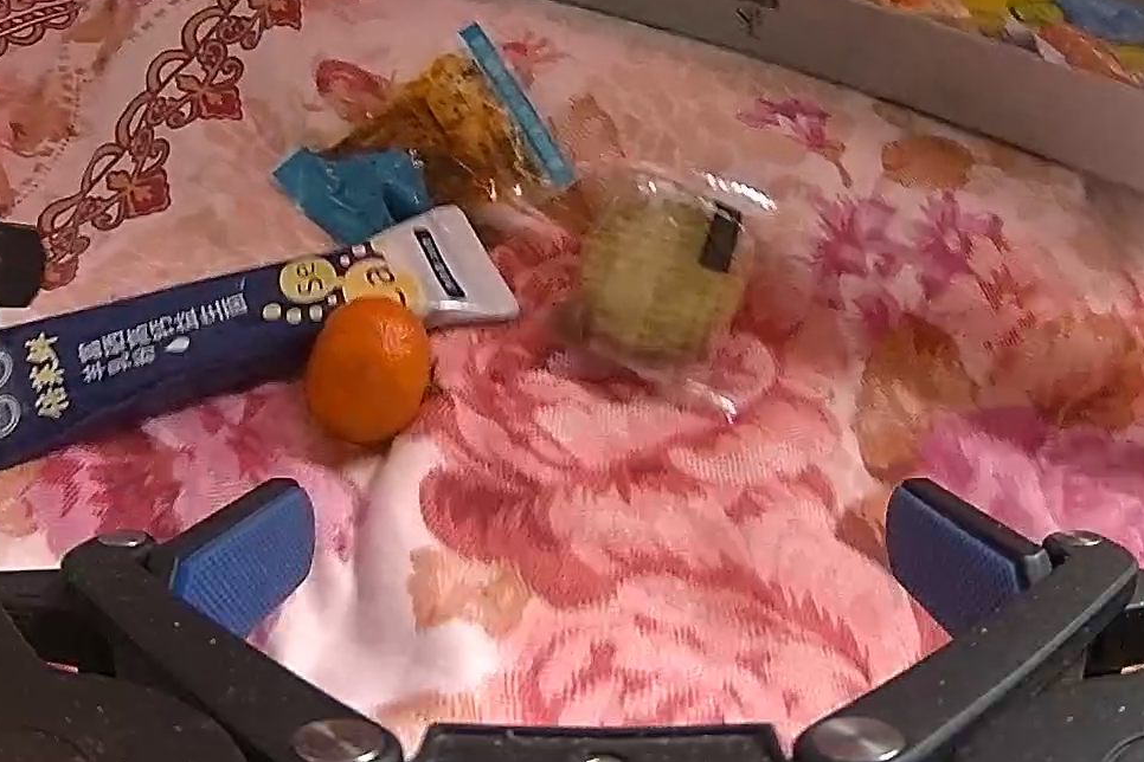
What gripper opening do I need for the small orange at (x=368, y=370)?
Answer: ~3.3cm
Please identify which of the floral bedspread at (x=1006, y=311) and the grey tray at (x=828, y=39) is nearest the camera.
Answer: the floral bedspread
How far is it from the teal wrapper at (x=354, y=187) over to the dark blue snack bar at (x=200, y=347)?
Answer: ~8.9cm
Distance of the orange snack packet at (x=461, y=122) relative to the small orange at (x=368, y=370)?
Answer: ~12.1cm
